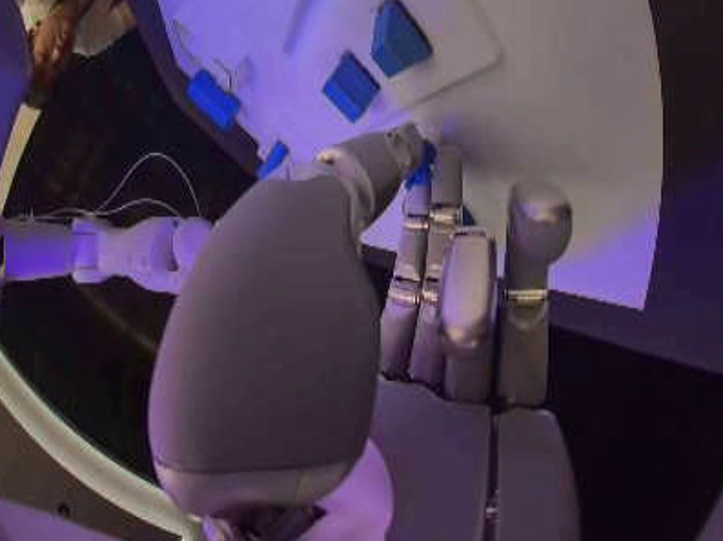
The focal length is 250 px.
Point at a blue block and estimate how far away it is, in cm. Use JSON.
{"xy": [399, 42], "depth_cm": 7.4}
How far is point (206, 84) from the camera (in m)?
0.227
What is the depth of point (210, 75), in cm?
22.8
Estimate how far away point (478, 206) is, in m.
0.145
